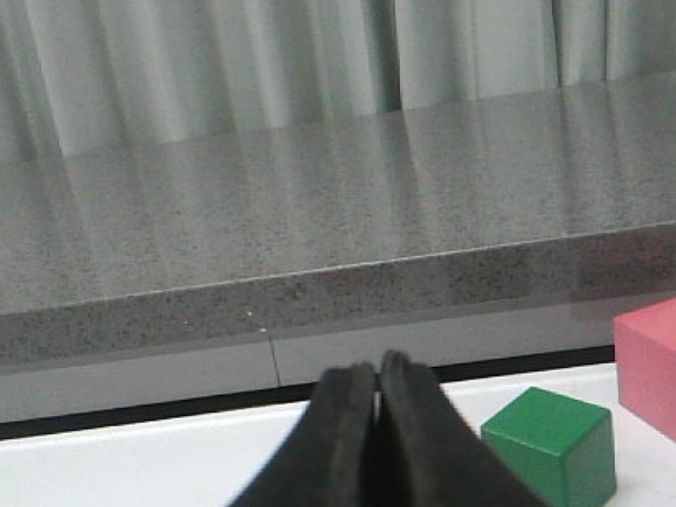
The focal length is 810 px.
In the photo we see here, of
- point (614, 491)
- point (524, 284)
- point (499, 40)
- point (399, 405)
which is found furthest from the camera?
point (499, 40)

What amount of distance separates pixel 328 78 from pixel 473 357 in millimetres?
704

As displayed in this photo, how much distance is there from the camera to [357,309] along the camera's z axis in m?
0.556

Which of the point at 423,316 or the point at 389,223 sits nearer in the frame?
the point at 423,316

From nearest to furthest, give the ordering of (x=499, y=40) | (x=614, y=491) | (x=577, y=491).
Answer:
(x=577, y=491), (x=614, y=491), (x=499, y=40)

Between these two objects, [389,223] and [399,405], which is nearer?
[399,405]

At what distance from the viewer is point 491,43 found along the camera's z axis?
3.689ft

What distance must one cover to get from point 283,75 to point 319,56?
6.3cm

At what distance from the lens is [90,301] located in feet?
1.848

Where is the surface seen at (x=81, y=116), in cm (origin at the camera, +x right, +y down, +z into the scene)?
(-36.9, -19.8, 118.8)

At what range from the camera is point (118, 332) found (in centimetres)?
57.1

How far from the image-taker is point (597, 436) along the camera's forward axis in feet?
1.344

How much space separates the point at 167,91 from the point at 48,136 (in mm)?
206

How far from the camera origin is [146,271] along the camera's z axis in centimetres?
60.6

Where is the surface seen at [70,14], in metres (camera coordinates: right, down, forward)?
(-0.374, -0.336, 1.150)

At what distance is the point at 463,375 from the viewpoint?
1.905 feet

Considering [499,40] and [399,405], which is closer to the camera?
[399,405]

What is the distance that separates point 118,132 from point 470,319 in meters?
0.817

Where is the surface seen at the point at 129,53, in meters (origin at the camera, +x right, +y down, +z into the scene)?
(-0.296, -0.285, 1.168)

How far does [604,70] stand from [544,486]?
867 mm

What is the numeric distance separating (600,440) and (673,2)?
0.922m

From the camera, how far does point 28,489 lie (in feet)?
1.771

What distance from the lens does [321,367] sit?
58.3 cm
